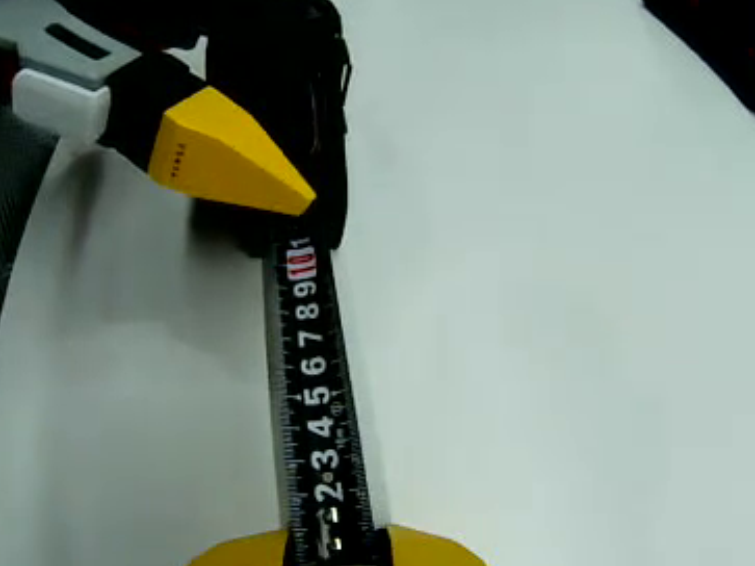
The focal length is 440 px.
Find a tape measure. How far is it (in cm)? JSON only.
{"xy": [329, 519], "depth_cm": 10.8}
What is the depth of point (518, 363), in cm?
14.8
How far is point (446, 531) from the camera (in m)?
0.12
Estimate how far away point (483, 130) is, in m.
0.20
